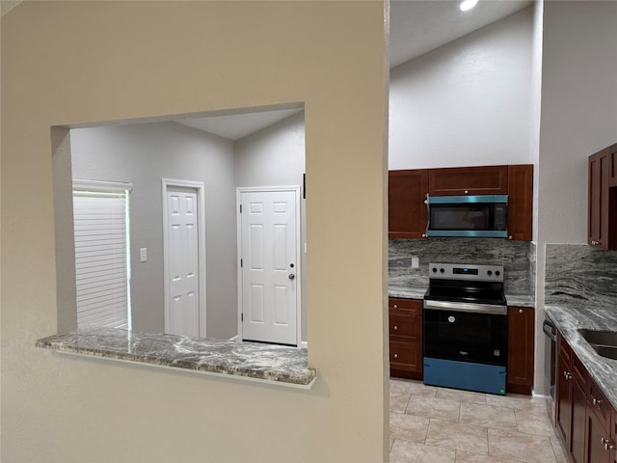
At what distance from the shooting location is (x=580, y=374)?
2410 mm

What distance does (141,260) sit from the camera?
3910 mm

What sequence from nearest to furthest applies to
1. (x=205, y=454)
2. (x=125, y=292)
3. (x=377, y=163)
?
(x=377, y=163) → (x=205, y=454) → (x=125, y=292)

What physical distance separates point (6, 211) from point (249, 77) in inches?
60.9

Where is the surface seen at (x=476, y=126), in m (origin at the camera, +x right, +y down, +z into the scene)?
(1.74, -1.08, 4.32)

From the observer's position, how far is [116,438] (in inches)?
80.0

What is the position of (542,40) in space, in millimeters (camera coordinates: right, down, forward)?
(1989, -1620, 3553)

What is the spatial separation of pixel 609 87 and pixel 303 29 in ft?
10.2

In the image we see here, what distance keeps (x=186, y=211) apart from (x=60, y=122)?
2525 millimetres

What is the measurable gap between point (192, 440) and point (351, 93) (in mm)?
1639

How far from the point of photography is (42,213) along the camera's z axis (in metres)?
2.15

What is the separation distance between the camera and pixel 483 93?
14.0ft

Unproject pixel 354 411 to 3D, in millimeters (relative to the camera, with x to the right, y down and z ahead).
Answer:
(176, 689, 1601)

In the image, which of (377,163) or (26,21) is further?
(26,21)

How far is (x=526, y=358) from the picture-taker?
3.81 m

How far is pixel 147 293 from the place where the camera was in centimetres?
400

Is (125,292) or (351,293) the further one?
(125,292)

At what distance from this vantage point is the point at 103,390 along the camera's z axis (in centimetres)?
204

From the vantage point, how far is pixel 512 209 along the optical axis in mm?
3996

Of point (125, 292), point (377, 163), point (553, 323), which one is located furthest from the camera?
point (125, 292)

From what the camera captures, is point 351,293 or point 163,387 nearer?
point 351,293

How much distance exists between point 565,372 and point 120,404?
9.06ft

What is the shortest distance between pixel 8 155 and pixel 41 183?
0.28 m
